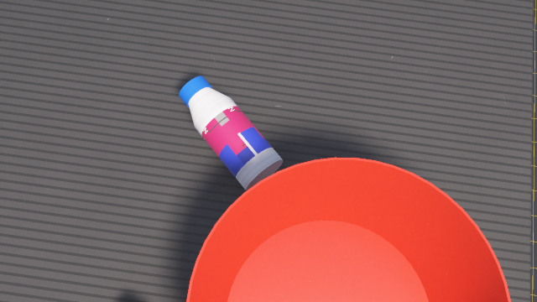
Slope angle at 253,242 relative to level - 72°
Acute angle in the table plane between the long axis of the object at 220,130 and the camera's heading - 43°
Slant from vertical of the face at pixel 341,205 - 15°
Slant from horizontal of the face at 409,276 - 0°
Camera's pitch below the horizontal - 72°
